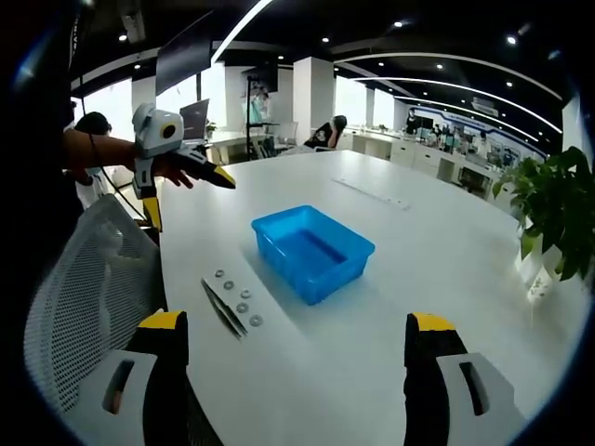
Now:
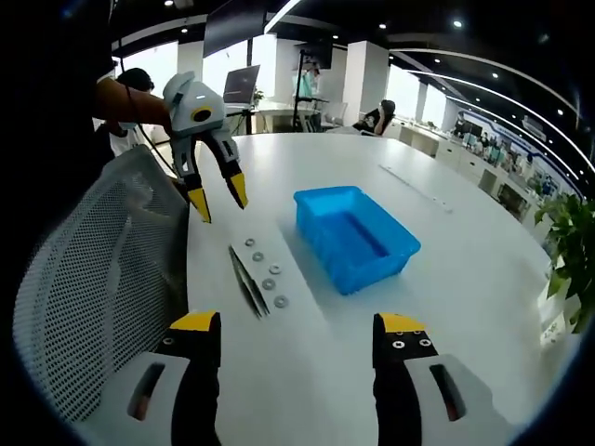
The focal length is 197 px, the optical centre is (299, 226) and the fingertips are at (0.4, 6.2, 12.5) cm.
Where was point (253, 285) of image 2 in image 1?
[228, 311]
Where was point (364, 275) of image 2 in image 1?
[326, 284]
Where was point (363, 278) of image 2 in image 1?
[325, 287]
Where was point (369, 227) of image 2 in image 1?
[326, 239]
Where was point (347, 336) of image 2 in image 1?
[321, 341]
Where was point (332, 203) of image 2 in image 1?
[288, 225]
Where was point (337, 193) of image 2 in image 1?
[292, 215]
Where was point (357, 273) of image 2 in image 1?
[316, 283]
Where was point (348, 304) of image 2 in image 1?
[316, 313]
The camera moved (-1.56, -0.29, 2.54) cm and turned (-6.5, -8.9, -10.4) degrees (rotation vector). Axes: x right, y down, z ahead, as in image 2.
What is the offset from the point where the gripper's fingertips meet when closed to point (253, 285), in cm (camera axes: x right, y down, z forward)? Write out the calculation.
In image 1: (228, 311)
Lens distortion: too large to triangulate
Estimated depth ≈ 22.3 cm
Right of the camera ≈ -5.5 cm
Down from the camera ≈ 7.0 cm
Offset = (right, down, depth) - fingertips = (-5.5, 7.0, 22.3) - (0.4, 6.2, 12.5) = (-5.9, 0.8, 9.8) cm
If I closed now, would that point be between the fingertips? no
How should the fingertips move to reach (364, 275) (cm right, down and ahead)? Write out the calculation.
In image 1: (326, 284)
Lens distortion: too large to triangulate
Estimated depth ≈ 19.8 cm
Right of the camera ≈ 7.0 cm
Down from the camera ≈ 5.2 cm
Offset = (right, down, depth) - fingertips = (7.0, 5.2, 19.8) - (0.4, 6.2, 12.5) = (6.6, -1.0, 7.3) cm
If I closed now, would that point be between the fingertips? no
